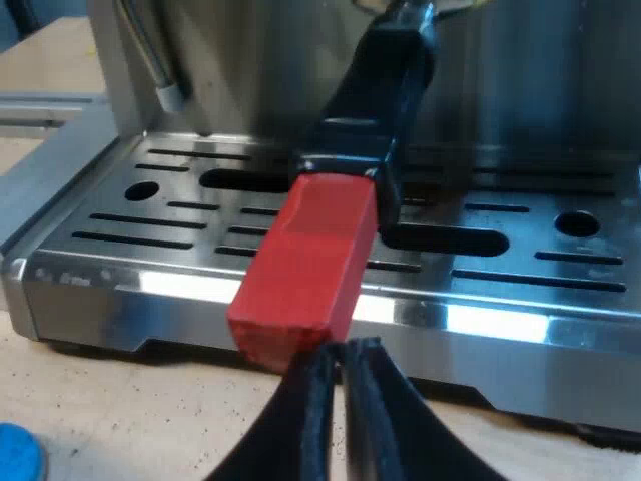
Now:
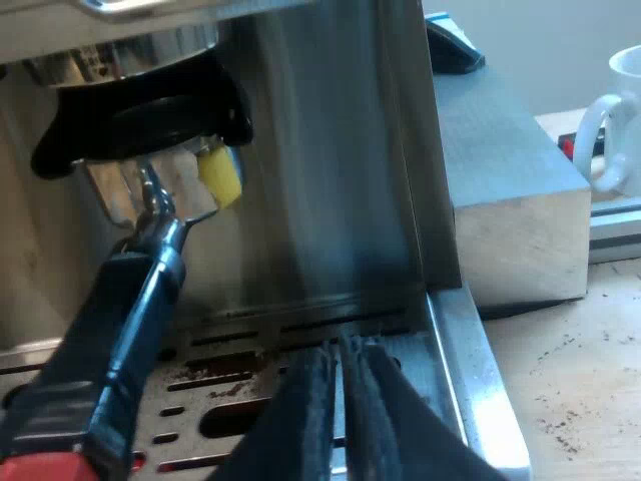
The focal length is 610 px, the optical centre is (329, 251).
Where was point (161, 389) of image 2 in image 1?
hidden
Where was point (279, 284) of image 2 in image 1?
[478, 123]
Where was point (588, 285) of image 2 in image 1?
out of view
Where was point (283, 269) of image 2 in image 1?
[488, 107]
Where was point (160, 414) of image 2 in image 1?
hidden
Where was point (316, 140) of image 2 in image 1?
out of view
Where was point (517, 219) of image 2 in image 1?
out of view
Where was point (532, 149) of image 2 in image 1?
out of view
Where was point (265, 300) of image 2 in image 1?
[458, 138]
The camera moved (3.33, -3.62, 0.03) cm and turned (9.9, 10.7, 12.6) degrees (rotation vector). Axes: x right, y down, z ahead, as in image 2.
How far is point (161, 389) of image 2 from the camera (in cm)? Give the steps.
In image 1: hidden, so can't triangulate
Depth ≈ 30.2 cm
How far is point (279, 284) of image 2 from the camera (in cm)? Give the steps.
In image 1: (478, 123)
Lens distortion: small
With the camera's turn undone = (478, 123) rotated by (-9.9, -10.7, -12.6) degrees = (341, 216)
Parallax in y = 216 − 284 = -68 px
Pixels from centre = 216 − 251 = -35 px
Depth = (focal length × move down − pixels from centre × move ahead) ÷ parallax = (610 × (-3.62) − (-35) × 0.03) ÷ (-68) = (-2208.2 − (-1.05)) ÷ (-68) = -2207.15 ÷ (-68) = 32.5 cm
